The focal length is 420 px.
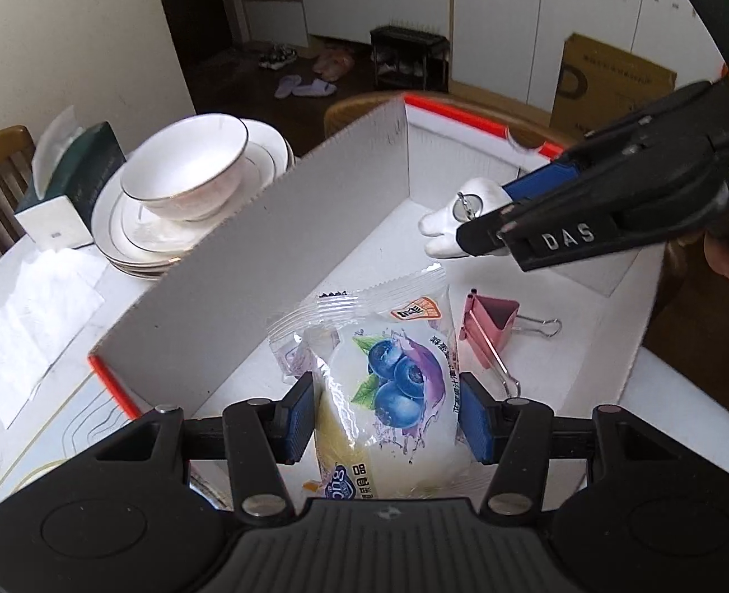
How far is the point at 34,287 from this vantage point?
35.9 cm

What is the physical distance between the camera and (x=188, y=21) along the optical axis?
88.30 inches

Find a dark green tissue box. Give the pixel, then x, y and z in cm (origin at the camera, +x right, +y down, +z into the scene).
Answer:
(76, 182), at (-30.7, -11.6, 35.7)

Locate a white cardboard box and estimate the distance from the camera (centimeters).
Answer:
(292, 244), 28.2 centimeters

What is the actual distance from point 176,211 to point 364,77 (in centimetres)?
214.5

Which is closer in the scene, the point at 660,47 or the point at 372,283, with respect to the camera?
the point at 372,283

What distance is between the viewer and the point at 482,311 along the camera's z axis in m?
0.247

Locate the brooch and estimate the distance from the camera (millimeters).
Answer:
(449, 221), 225 millimeters

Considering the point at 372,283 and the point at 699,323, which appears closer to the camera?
the point at 372,283

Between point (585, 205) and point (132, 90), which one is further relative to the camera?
point (132, 90)

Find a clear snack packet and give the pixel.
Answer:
(393,384)

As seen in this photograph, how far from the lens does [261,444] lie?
8.3cm

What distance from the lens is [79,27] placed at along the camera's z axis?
736mm

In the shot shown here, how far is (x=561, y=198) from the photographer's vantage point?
0.137m

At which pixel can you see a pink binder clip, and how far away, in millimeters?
(491,325), 245 millimeters

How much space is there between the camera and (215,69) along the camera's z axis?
8.004 ft

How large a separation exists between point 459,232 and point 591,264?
0.147 meters

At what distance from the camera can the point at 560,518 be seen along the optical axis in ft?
0.172

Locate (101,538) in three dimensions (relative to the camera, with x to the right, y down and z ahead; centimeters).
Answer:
(-4.1, 3.7, 4.7)

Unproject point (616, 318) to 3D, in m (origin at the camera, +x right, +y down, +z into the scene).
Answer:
(0.158, 0.015, 0.230)

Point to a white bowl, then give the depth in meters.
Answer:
[186,171], 0.344 meters

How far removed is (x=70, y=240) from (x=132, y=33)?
35.11 inches

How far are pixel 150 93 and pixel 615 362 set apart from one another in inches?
51.72
